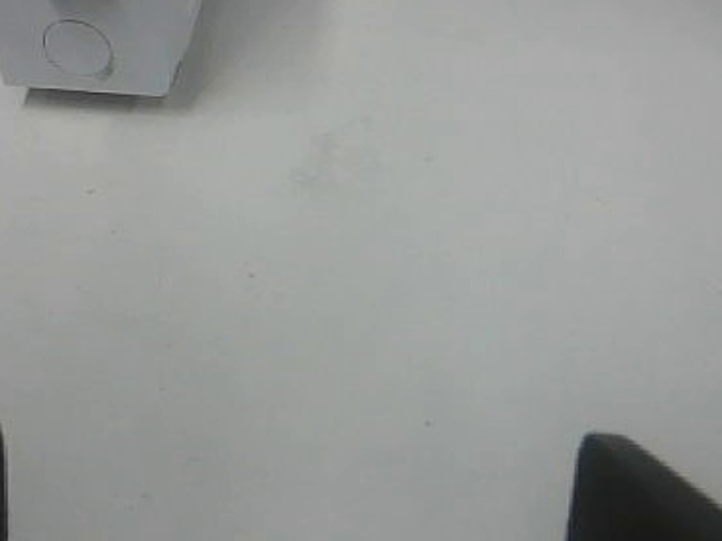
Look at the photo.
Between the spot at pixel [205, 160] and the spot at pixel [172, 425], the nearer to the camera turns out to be the spot at pixel [172, 425].
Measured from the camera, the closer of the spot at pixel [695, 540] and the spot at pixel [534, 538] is the spot at pixel [695, 540].
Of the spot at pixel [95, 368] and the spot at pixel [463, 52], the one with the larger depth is the spot at pixel [463, 52].
